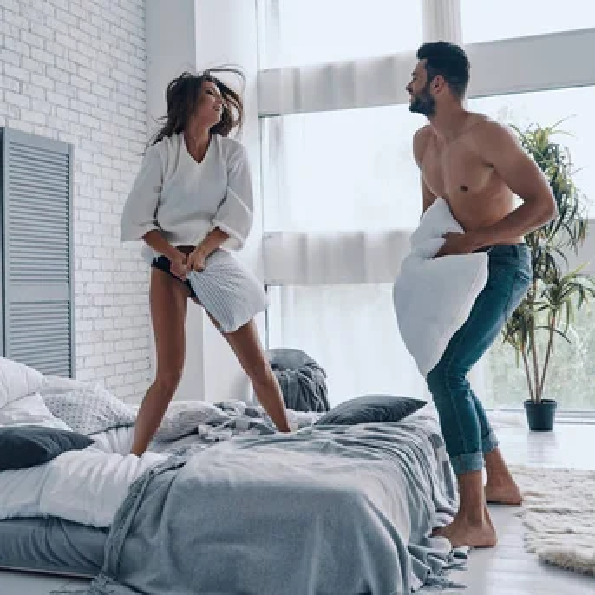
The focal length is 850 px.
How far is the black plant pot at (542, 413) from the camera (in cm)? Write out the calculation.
Edge pixels: (542, 398), (542, 432)
Real size: about 20.3 cm
Size in the image = 432 - 398 = 34 px
Distance from the camera = focal length * real size / size in the image = 850 * 20.3 / 34 = 507.5 cm
